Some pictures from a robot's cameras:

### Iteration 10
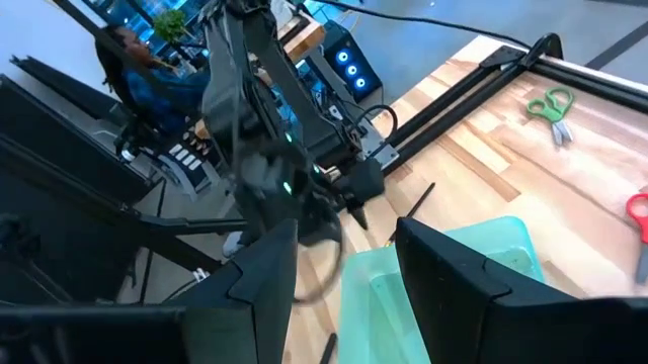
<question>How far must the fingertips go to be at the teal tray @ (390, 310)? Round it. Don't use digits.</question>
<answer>Forty-three centimetres.</answer>

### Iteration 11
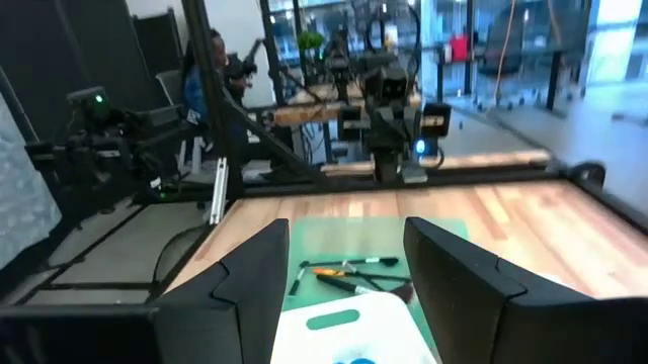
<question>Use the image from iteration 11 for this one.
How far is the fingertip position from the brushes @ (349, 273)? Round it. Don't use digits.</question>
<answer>Forty centimetres.</answer>
